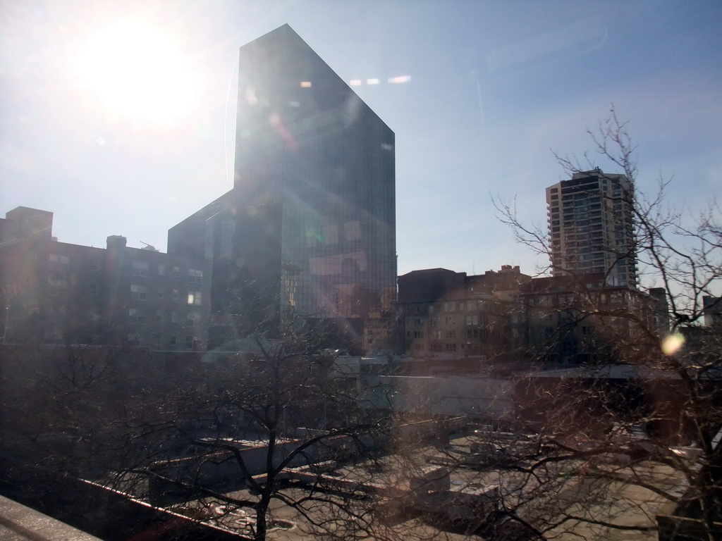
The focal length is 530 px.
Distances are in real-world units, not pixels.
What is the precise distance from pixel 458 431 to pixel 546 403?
1.72 metres

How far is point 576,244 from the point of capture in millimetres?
5918

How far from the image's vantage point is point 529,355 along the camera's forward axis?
18.5 ft

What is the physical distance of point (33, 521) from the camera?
3.37 meters

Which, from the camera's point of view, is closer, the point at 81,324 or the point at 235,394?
the point at 235,394

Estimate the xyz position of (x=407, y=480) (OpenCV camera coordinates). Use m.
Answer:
(0.70, 3.14, 7.93)

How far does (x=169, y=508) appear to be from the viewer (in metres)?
8.70

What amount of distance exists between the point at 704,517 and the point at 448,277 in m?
33.8

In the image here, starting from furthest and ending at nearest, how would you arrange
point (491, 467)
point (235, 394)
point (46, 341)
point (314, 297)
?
point (314, 297) > point (46, 341) > point (235, 394) > point (491, 467)

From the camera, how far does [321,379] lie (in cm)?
988

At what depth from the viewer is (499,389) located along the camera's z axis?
6430 mm

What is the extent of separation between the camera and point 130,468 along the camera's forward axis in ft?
27.7

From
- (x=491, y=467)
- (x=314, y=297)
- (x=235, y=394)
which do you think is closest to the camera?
(x=491, y=467)

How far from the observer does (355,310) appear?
176ft

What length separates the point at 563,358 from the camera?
255 inches

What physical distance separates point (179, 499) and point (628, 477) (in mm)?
7688

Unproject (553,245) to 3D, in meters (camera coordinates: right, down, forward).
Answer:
(2.10, -0.27, 5.77)

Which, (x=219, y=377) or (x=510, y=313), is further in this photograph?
(x=219, y=377)

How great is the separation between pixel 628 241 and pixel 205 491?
22.2 ft

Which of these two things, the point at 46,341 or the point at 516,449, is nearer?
the point at 516,449

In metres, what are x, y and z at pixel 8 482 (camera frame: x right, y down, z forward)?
(-7.48, 4.51, 11.26)

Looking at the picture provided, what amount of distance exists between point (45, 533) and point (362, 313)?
160ft

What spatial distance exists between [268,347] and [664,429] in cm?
878
